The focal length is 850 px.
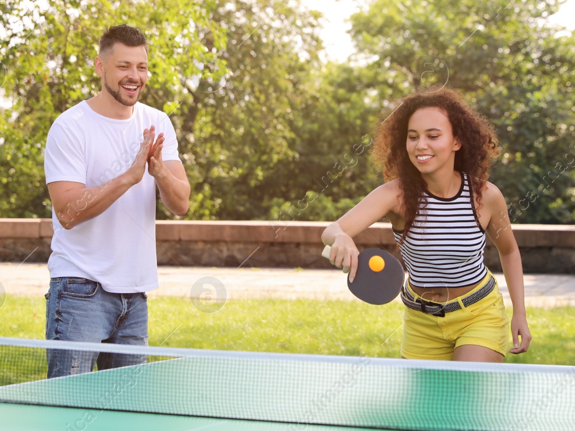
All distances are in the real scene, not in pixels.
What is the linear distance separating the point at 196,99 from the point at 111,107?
1461cm

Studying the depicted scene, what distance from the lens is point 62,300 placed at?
377 cm

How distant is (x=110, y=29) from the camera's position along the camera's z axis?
401 cm

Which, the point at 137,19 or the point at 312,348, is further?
the point at 137,19

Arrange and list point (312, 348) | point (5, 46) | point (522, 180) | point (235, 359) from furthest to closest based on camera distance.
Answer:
point (522, 180)
point (5, 46)
point (312, 348)
point (235, 359)

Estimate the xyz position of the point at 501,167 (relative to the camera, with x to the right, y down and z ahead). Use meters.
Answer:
(4.06, -0.91, 15.96)

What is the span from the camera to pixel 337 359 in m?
3.06

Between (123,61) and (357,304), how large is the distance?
20.1 feet

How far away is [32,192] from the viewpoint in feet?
63.7

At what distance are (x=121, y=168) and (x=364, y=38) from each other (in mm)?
14857

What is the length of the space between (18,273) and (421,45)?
9.63 metres

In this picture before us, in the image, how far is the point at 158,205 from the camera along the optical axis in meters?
17.6

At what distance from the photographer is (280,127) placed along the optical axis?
18305 mm

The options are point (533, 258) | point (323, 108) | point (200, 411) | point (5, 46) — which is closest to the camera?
point (200, 411)

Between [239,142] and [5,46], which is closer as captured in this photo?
[5,46]

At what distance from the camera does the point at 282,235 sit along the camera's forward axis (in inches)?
494

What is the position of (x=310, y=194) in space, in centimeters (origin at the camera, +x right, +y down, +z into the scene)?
(49, -43, 1760)

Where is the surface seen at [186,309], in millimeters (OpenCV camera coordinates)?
(-1104, 1020, 9349)

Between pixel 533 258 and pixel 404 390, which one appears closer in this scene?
pixel 404 390

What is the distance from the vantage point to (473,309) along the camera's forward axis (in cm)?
367

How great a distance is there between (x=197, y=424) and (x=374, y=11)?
55.4ft

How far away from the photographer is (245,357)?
3.30 m

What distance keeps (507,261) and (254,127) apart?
47.6ft
